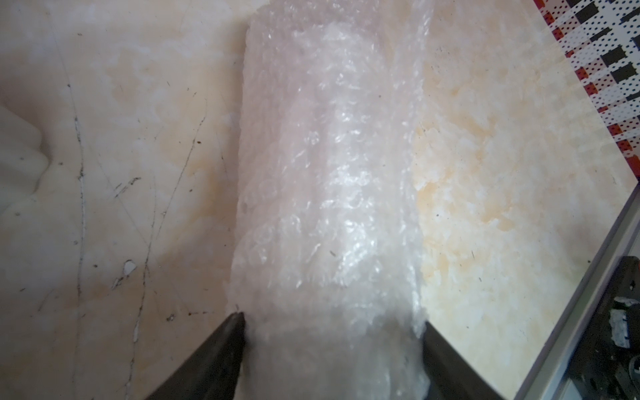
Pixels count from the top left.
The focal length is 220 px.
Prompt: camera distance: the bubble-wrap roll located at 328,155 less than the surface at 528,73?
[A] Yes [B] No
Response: [A] Yes

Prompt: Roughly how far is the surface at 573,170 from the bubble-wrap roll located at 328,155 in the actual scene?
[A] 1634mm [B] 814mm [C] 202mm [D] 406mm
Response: [D] 406mm

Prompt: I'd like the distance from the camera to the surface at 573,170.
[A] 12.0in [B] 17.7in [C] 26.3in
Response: [A] 12.0in

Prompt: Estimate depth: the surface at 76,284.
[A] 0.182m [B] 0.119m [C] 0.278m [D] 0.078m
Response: [B] 0.119m

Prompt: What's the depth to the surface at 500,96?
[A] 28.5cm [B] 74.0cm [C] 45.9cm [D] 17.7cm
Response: [A] 28.5cm

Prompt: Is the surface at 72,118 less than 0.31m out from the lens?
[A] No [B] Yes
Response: [B] Yes

